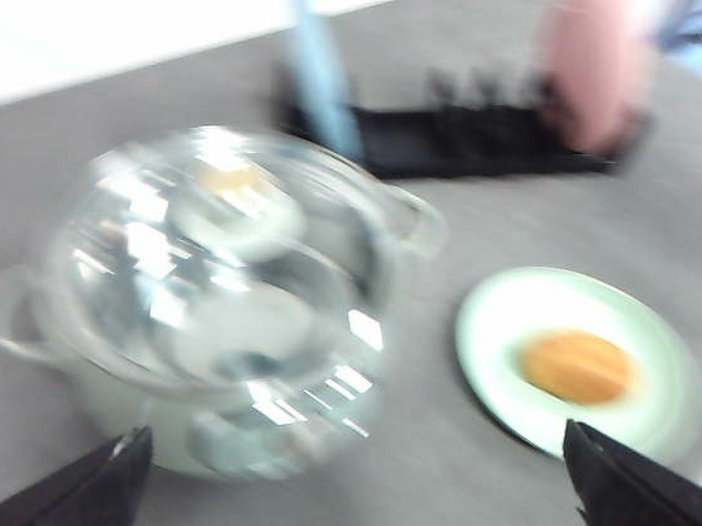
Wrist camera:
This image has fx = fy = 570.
Operator: Does the potato at (577, 368) stretch wider than 9 centimetres? Write 1 for yes and 0 for no.
Robot: 0
Operator: Length of the straight line joining the steamer at (218, 297) and the potato at (577, 368)? No need to be exact. Say it as you would aloud.
Robot: thirty-one centimetres
